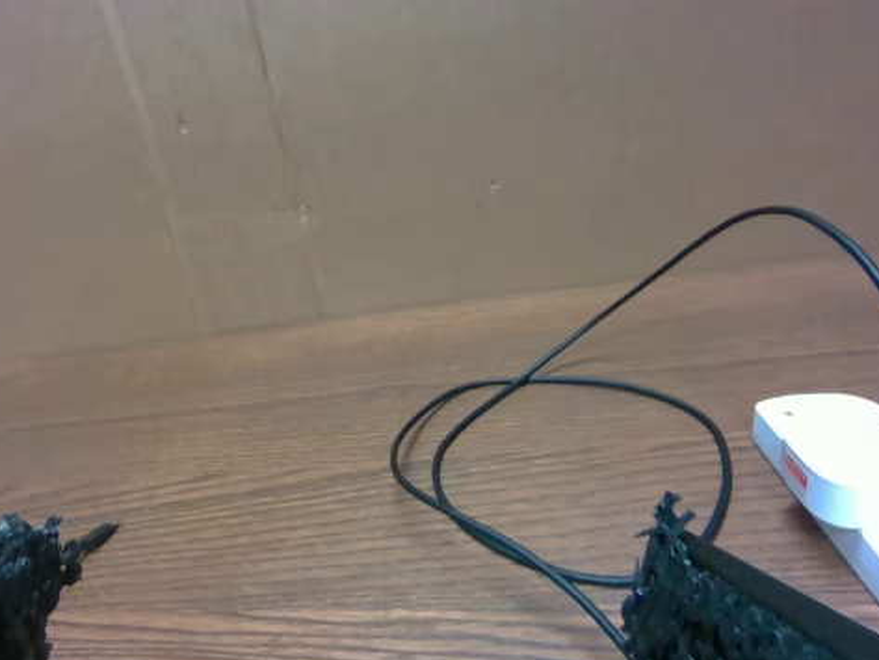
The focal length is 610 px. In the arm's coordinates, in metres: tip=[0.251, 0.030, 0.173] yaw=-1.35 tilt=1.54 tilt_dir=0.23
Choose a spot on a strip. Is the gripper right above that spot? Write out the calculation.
Strip: pixel (859, 471)
Where the gripper would land: below the image
Offset right in the image: about 0.193 m
Offset up in the image: about 0.136 m
Image right, in the arm's axes = (cos(yaw), sin(yaw)) = (cos(-1.35), sin(-1.35)) = (0.219, -0.976)
Image up, in the arm's axes = (-sin(yaw), cos(yaw)) = (0.976, 0.219)
Move = offset right * image right + offset up * image up = 0.193 * (0.219, -0.976) + 0.136 * (0.976, 0.219) = (0.175, -0.159) m
Goal = tip + move = (0.251, 0.030) + (0.175, -0.159) = (0.426, -0.129) m
Distance to move = sqrt(0.175^2 + (-0.159)^2) = 0.236 m
Lined up (within 0.02 m)? 0.236 >= 0.02, so no
